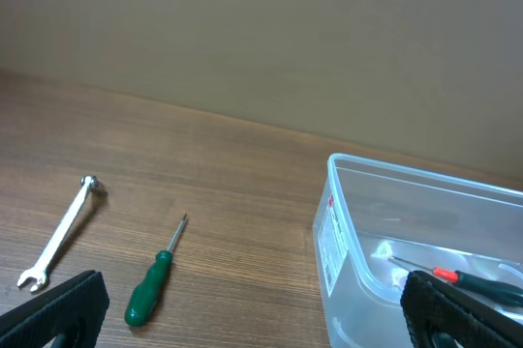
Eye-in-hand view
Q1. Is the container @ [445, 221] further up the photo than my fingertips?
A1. yes

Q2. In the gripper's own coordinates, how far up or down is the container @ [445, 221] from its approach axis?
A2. 14 centimeters down

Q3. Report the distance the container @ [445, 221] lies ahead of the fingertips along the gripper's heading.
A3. about 24 centimeters

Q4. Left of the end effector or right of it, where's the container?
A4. right

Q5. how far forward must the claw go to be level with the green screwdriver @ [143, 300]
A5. about 11 centimeters

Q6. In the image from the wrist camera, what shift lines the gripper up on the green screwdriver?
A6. 9 centimeters to the left and 12 centimeters down

